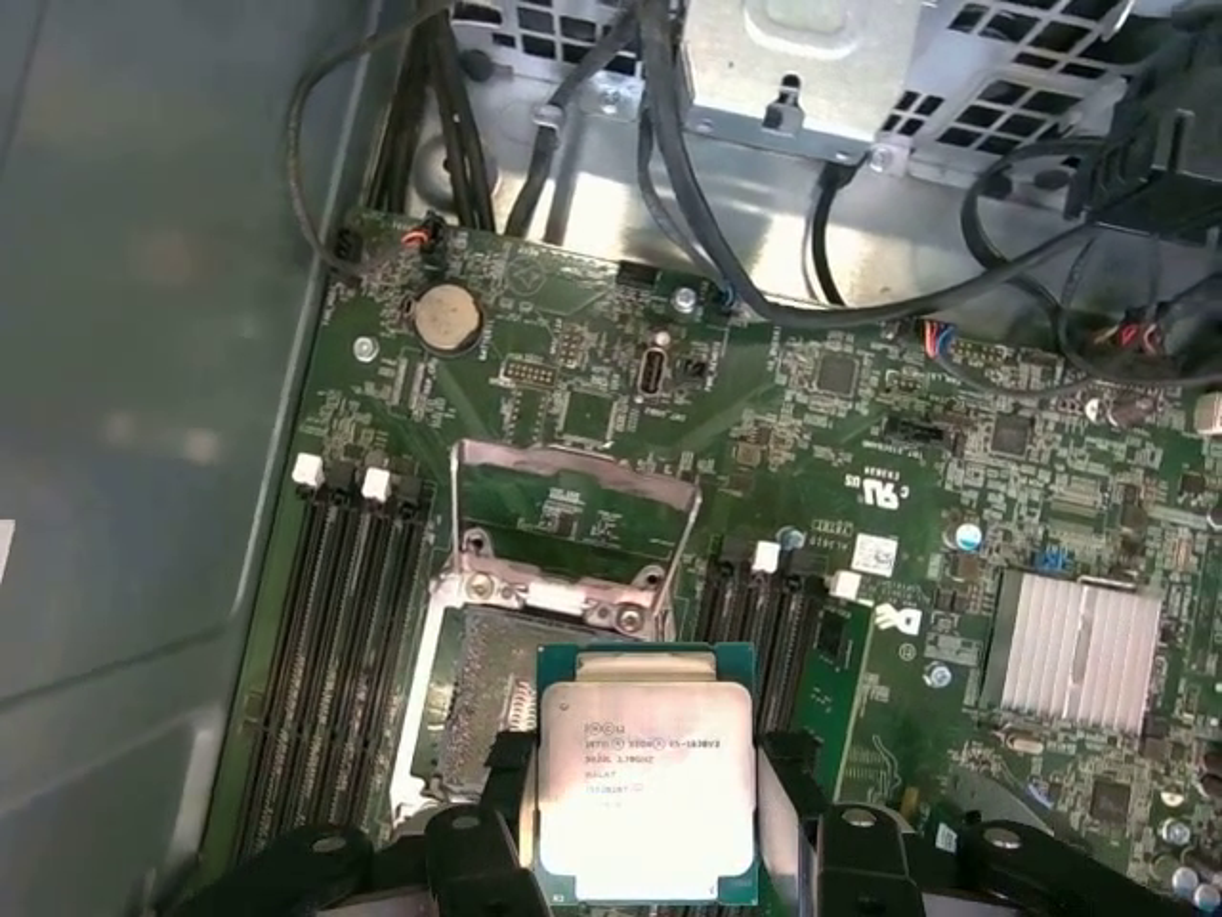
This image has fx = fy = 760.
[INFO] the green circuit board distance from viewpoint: 9 inches
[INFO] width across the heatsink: 2 inches
